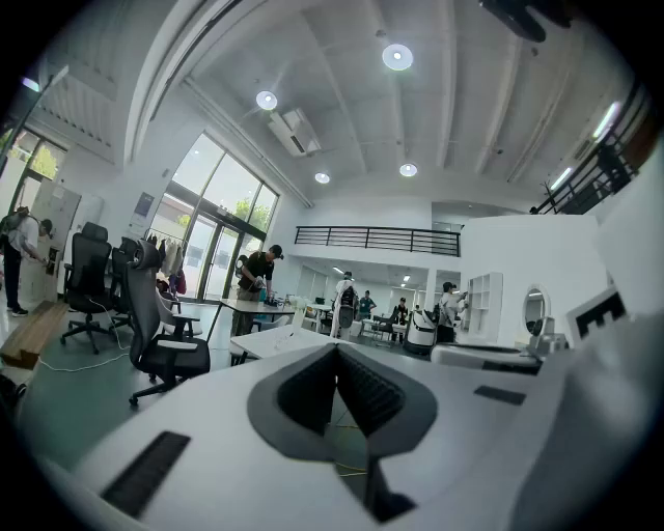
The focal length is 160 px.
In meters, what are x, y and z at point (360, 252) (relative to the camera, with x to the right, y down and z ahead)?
(0.946, -0.477, 5.038)

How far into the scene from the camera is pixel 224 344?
6.442 feet

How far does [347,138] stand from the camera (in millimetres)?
4194

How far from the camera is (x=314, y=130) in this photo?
13.137ft

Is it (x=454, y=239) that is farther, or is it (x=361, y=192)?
(x=361, y=192)

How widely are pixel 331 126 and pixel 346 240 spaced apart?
3780 mm

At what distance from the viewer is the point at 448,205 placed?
512.0 centimetres

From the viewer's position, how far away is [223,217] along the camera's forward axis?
3.860 metres

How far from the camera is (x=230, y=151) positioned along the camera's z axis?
3.548 m

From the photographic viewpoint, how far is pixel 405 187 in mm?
5007

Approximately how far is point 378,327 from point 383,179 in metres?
5.179

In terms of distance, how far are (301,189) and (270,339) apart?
638.3 centimetres

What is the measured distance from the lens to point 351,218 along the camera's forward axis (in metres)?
5.633

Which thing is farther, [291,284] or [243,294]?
[291,284]

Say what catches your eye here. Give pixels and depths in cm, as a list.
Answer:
- person [259, 273]: 228.7 cm

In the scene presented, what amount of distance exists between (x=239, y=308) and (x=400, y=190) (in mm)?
5918

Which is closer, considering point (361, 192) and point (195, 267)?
point (195, 267)

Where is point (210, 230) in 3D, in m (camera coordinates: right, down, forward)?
(-3.368, -1.014, 3.666)
